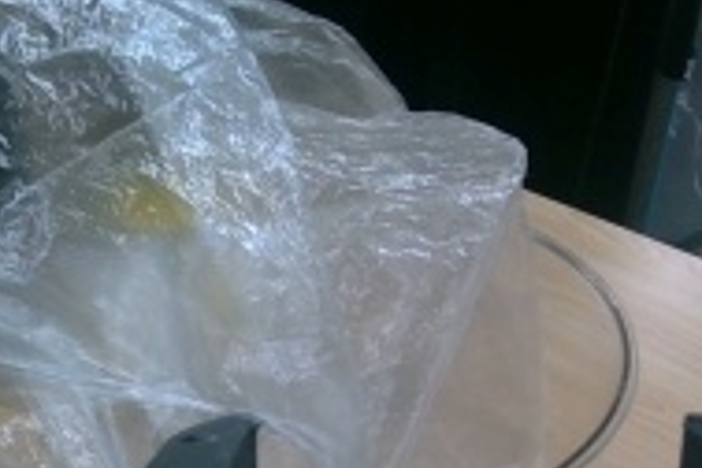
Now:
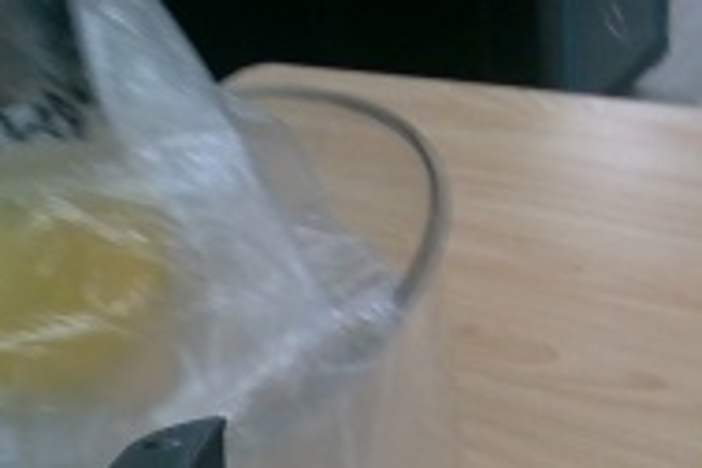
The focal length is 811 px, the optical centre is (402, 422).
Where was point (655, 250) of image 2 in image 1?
out of view
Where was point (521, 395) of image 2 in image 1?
out of view
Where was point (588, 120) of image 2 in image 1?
[688, 277]
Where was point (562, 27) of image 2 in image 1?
[655, 175]
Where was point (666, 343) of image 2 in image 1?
out of view
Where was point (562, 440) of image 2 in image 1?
out of view
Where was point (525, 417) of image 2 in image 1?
out of view
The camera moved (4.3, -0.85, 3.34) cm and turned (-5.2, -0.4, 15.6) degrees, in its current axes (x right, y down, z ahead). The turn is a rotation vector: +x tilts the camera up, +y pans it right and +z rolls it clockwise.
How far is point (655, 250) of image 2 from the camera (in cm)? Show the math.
Same point in image 1: out of view, so can't triangulate
Depth by eye: about 40.2 cm
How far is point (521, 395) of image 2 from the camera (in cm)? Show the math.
Same point in image 1: out of view, so can't triangulate
Depth by eye: about 34.4 cm
